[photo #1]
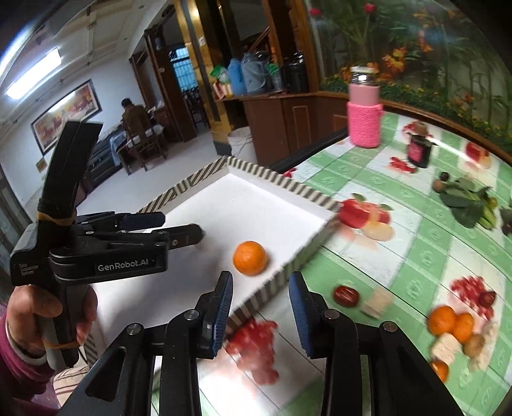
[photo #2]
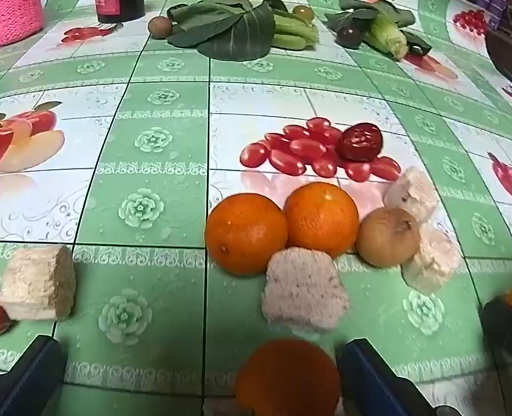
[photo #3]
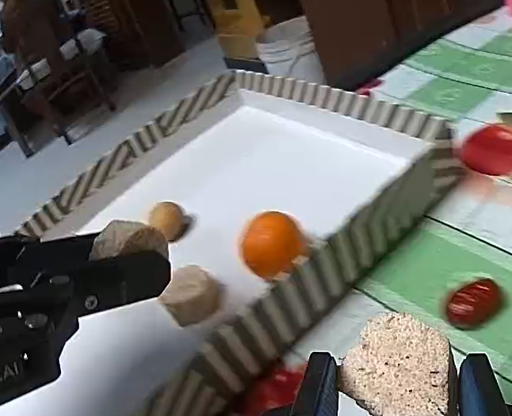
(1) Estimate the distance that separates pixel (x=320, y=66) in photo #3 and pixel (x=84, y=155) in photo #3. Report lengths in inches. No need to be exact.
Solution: 64
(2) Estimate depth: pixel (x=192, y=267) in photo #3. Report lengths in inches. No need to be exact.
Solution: 10
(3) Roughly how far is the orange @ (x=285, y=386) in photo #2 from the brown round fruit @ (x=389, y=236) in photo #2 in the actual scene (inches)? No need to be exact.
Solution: 3
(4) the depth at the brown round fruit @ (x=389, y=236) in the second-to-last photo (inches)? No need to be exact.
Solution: 5
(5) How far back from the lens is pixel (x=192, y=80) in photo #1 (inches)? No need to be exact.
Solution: 141
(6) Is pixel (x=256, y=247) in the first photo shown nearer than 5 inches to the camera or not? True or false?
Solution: false
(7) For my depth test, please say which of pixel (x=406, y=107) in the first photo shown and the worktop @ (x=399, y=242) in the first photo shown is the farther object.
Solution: pixel (x=406, y=107) in the first photo shown
